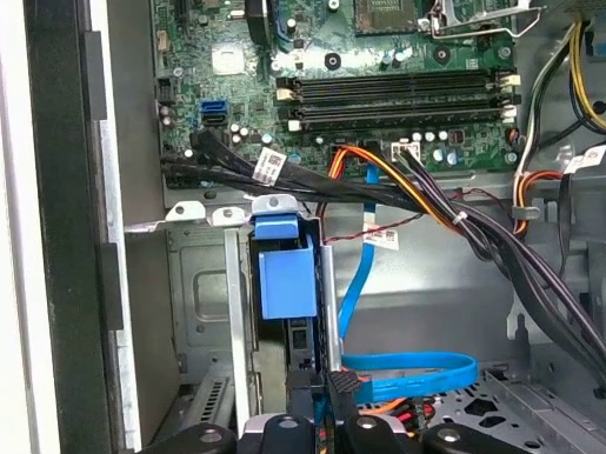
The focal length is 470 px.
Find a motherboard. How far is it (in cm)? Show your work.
Location: (298, 46)
Opposite edges: (155, 49), (513, 49)
Size in pixels = 513 - 155 = 358 px
Real size ≈ 24.3 cm
Distance = focal length · real size / size in pixels = 470 · 24.3 / 358 = 31.9 cm
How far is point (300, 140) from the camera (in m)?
0.318
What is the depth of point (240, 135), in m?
0.316
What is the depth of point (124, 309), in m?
0.170
